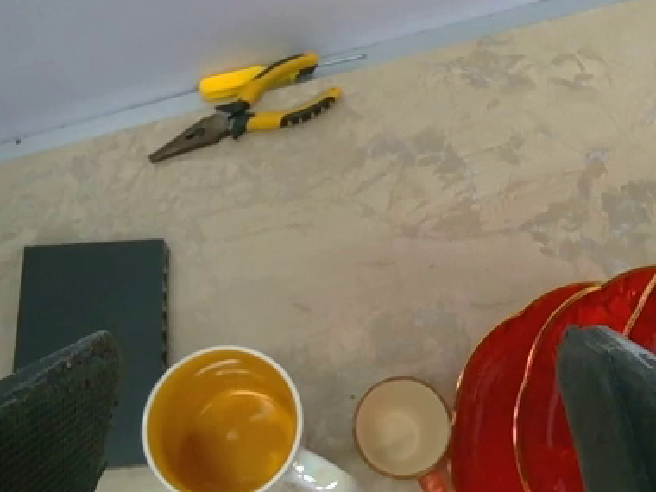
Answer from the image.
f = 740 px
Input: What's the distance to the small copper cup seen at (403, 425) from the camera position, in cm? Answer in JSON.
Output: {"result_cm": 52.2}
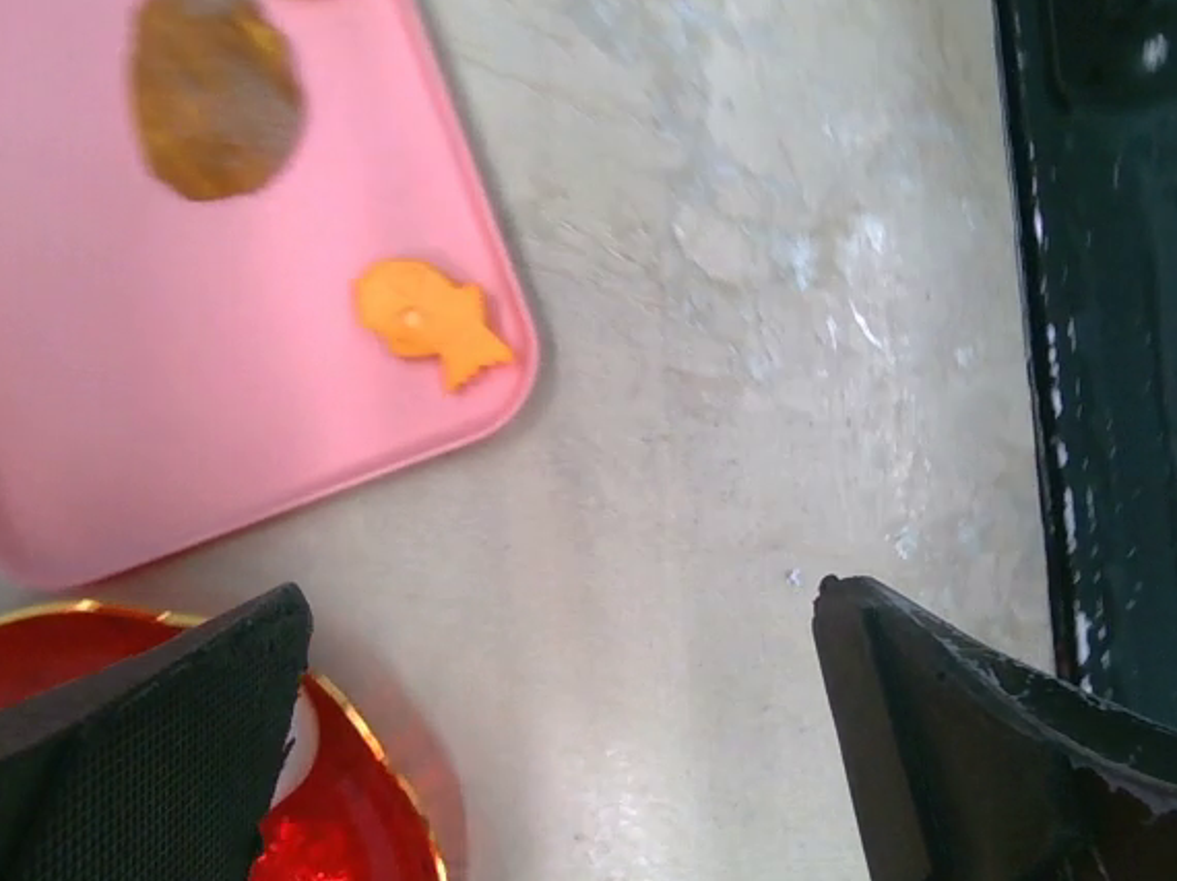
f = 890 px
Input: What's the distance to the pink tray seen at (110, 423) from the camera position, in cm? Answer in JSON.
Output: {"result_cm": 33.6}
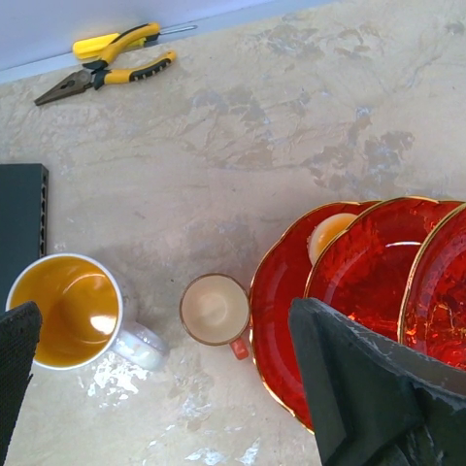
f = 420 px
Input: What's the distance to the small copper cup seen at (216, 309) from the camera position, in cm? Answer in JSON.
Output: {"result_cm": 39.1}
